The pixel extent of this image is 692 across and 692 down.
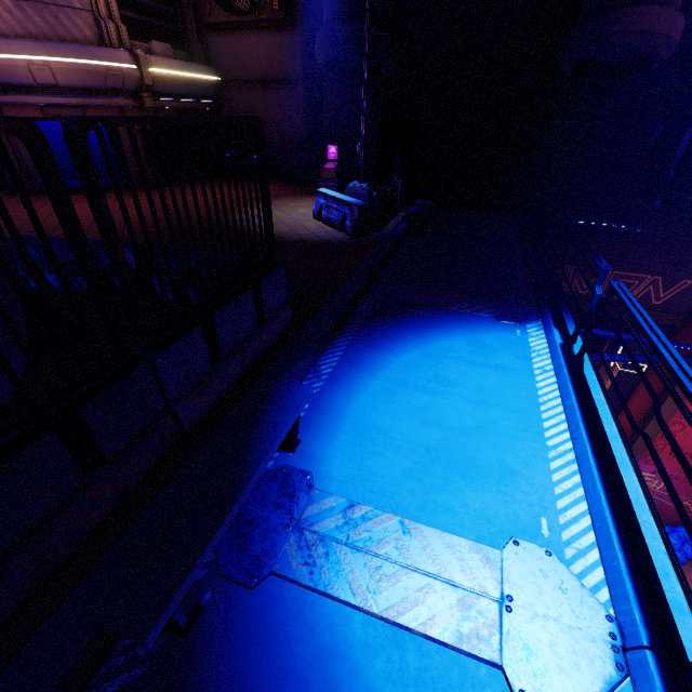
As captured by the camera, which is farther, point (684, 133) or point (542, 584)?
point (684, 133)

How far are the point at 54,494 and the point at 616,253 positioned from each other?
1659 centimetres

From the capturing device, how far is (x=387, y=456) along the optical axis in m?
3.63

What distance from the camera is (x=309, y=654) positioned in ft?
7.52

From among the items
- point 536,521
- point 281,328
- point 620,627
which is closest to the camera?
point 620,627

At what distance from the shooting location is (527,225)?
10828 mm

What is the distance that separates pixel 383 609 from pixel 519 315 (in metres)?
5.29

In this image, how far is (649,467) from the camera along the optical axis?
14.8 meters

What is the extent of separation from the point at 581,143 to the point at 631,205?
9.32 feet

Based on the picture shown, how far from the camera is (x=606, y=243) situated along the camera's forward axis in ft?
42.1

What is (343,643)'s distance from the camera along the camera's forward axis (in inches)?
92.3

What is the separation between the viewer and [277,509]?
10.1 ft

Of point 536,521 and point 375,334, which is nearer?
point 536,521

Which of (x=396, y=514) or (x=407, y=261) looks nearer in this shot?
(x=396, y=514)

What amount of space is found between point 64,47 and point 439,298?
1482 cm

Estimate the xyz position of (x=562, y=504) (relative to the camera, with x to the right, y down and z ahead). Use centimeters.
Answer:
(202, 147, 322)

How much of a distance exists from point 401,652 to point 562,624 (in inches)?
45.7

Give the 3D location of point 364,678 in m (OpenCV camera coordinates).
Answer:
(0.12, 2.12, 2.20)

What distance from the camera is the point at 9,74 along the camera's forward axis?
36.2 ft

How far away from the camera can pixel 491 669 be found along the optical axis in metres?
2.25

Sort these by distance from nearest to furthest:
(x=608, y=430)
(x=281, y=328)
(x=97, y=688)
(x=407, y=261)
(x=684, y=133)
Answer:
(x=97, y=688)
(x=608, y=430)
(x=281, y=328)
(x=407, y=261)
(x=684, y=133)

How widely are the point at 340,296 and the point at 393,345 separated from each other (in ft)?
5.35

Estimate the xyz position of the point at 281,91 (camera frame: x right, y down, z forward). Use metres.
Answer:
(-3.03, -11.99, 16.30)
